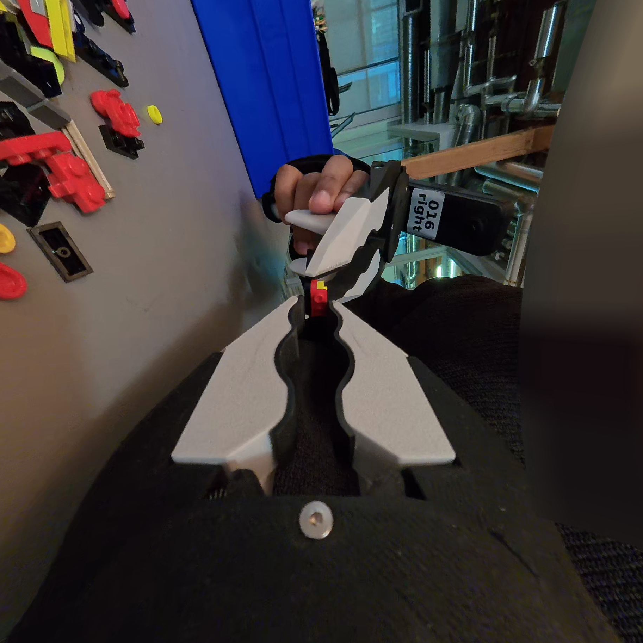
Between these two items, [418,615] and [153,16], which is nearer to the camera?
[418,615]

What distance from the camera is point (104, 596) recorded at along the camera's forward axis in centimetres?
4.1

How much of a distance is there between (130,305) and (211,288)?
7.4cm

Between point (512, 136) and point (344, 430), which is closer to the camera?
point (344, 430)

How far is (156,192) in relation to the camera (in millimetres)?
143

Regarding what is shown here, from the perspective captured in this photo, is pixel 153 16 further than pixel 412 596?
Yes

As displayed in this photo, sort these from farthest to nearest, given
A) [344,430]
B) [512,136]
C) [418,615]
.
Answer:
[512,136] → [344,430] → [418,615]

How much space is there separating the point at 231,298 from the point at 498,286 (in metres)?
0.292

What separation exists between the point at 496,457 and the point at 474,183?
4.233 meters

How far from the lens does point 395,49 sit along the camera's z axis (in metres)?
4.890

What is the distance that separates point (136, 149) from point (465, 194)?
0.219 m

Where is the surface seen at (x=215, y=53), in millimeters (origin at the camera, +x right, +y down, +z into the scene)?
(-100, -254, 276)

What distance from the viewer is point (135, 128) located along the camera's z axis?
125 millimetres

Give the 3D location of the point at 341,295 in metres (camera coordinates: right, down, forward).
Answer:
(0.012, -0.015, 0.168)

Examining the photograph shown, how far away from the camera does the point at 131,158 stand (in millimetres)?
128

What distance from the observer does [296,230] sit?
0.242m

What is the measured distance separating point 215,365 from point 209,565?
5.4cm

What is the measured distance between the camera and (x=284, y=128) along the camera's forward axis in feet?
1.011

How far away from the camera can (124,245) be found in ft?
0.372

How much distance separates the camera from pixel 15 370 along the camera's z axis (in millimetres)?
68

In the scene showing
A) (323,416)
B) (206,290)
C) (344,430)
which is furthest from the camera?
(323,416)

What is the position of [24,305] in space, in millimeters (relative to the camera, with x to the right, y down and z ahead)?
(-77, -4, 73)
